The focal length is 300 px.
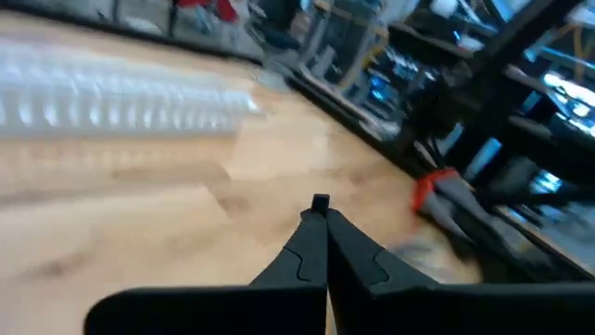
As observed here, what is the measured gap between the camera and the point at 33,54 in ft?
1.055

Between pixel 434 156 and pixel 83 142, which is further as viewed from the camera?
pixel 434 156

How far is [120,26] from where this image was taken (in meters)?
0.478

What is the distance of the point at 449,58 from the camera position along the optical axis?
76.5 cm

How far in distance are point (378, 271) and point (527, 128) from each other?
782 mm

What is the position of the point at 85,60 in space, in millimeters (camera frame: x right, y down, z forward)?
(-262, -134, 363)

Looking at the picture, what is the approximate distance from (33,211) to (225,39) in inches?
166.85

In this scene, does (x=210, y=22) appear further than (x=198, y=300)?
Yes

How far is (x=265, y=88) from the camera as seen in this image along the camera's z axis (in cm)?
57.5

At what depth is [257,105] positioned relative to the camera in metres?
0.474

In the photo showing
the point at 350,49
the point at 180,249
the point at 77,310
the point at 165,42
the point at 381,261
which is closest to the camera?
the point at 381,261

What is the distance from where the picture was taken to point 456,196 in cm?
41.3

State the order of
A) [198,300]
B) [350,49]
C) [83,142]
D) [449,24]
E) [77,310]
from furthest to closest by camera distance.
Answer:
[350,49], [449,24], [83,142], [77,310], [198,300]

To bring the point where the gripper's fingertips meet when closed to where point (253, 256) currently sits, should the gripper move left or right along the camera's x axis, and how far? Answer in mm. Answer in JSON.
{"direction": "left", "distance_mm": 44}

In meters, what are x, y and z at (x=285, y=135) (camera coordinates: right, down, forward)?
(-0.020, -0.050, 0.430)

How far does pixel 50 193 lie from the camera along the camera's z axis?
0.624 ft

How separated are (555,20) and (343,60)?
212.4 centimetres

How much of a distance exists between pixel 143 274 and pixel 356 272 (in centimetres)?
15.3

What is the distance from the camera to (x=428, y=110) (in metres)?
0.474

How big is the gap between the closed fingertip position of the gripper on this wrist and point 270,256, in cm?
12.9

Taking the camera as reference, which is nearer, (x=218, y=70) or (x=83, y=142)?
(x=83, y=142)

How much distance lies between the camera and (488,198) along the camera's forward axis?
0.426 m

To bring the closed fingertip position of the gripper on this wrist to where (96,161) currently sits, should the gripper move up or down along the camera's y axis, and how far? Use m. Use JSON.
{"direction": "up", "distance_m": 0.026}

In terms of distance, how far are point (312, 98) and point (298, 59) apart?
7.987 feet

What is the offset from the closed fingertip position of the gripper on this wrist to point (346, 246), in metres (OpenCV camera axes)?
(0.002, 0.000, -0.033)

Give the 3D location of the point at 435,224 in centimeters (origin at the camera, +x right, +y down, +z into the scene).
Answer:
(17.7, 7.1, 39.1)

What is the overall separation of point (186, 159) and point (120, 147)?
0.179 ft
